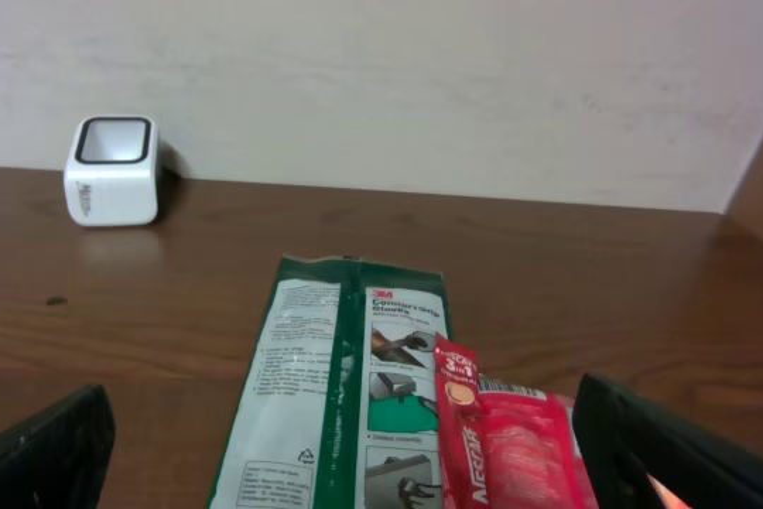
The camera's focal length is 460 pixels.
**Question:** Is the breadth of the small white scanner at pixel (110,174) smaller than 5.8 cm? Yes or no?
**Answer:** No.

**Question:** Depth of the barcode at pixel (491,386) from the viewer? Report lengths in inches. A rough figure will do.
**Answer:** 11

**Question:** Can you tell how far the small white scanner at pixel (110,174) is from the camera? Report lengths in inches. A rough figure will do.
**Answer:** 18

